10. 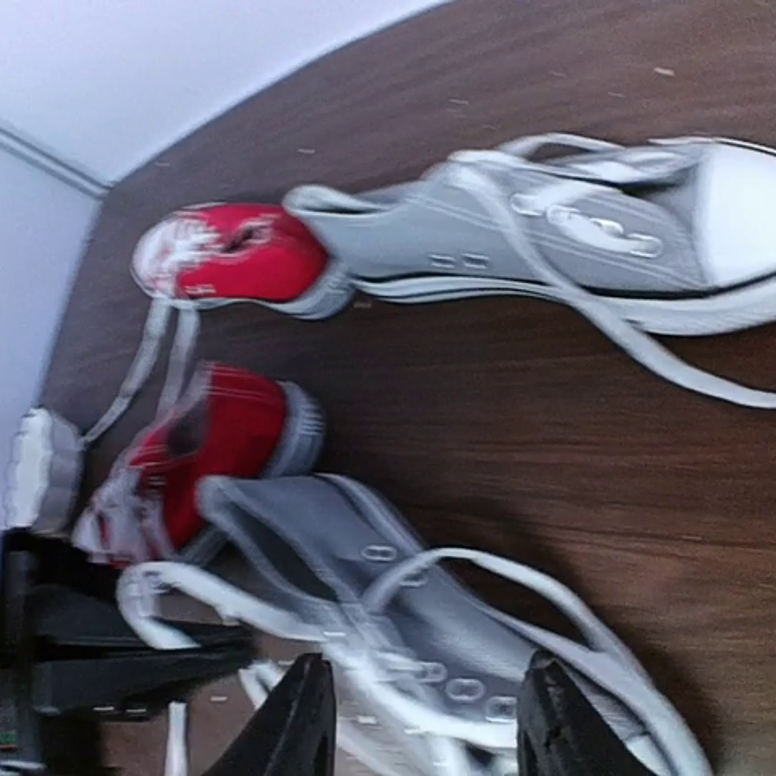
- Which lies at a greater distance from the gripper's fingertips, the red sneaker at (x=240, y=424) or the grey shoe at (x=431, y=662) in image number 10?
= red sneaker
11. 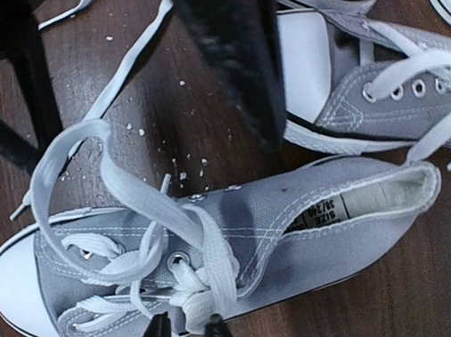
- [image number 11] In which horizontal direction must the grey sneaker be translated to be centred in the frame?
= left
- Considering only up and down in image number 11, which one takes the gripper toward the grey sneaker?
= up
